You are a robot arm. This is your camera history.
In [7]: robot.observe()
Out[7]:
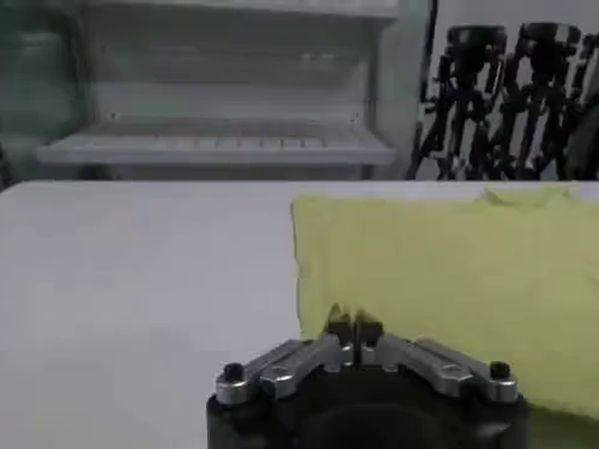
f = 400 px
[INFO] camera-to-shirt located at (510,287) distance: 1.2 ft
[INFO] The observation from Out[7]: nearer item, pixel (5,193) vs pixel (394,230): pixel (394,230)
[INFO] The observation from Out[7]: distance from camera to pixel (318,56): 4.4 ft
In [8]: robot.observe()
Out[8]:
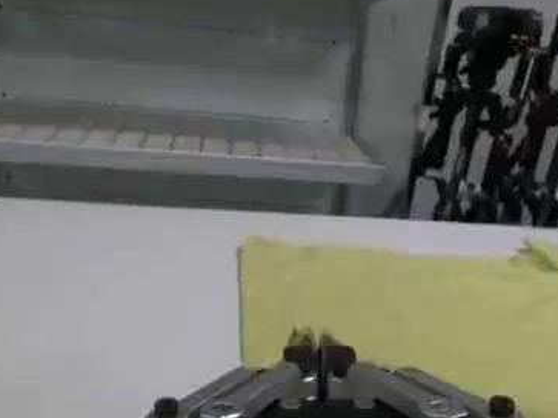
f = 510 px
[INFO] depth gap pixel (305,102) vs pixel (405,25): 1.2 ft
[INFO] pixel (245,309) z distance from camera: 1.2 ft
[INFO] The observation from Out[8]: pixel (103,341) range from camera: 1.0 ft
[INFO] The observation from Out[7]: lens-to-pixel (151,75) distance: 4.3 ft
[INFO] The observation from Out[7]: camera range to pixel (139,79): 4.3 ft
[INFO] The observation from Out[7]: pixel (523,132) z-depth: 4.1 ft
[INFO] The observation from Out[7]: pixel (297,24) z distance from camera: 4.2 ft
